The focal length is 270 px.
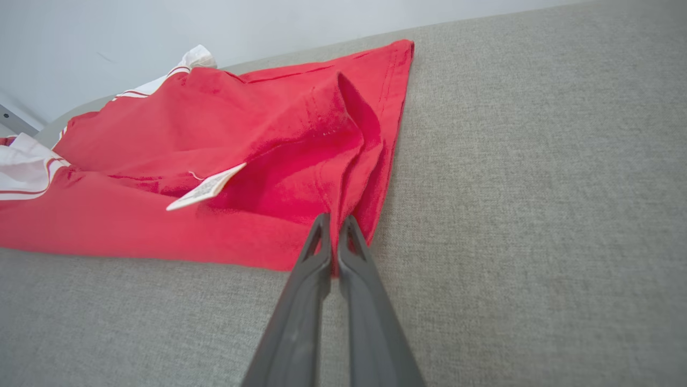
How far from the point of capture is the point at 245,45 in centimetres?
44.0

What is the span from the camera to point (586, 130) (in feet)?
0.437

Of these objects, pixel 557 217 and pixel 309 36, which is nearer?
pixel 557 217

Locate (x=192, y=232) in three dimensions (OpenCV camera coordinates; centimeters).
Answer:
(-8.5, 1.0, 15.0)

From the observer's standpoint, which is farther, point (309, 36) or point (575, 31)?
point (309, 36)

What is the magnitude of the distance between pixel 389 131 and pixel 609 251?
0.119m

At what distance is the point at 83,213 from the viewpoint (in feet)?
0.595

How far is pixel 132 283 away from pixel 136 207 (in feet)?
0.157

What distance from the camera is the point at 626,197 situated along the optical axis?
109 mm

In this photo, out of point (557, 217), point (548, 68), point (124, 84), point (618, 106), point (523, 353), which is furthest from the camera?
point (124, 84)

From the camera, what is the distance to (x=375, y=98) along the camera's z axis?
188 millimetres

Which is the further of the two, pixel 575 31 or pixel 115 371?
pixel 575 31

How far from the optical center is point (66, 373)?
5.49 inches

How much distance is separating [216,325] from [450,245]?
119 millimetres

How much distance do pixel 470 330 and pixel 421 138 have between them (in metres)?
0.107

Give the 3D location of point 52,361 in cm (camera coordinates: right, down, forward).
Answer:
(-17.3, 8.7, 14.7)

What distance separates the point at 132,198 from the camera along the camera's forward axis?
6.68 inches

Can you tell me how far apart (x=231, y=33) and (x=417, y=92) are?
39.9 centimetres

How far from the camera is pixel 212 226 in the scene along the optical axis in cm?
14.7

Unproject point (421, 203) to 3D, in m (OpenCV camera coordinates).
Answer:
(0.040, -0.006, 0.134)

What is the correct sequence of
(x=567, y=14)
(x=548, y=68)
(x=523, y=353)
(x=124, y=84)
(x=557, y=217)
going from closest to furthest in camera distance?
(x=523, y=353) → (x=557, y=217) → (x=548, y=68) → (x=567, y=14) → (x=124, y=84)

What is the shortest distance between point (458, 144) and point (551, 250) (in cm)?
7.1

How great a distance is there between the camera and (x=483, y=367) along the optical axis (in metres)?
0.094
